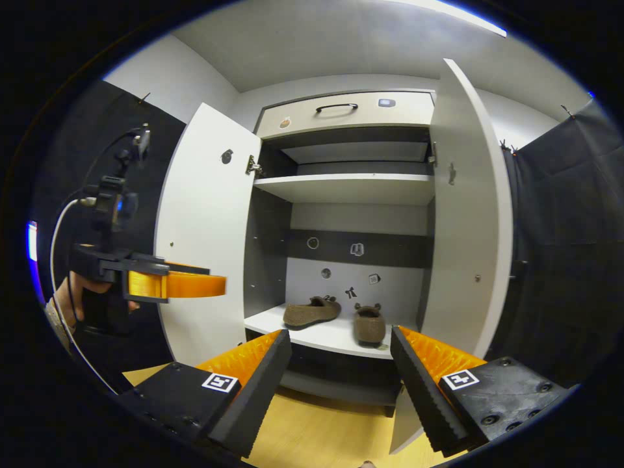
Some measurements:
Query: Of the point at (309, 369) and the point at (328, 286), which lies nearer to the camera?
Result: point at (309, 369)
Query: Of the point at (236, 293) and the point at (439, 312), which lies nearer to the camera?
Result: point at (439, 312)
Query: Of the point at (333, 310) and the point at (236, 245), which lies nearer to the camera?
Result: point at (236, 245)
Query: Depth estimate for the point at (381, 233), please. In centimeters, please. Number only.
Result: 67.6
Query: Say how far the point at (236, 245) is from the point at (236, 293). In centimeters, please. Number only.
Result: 14.9
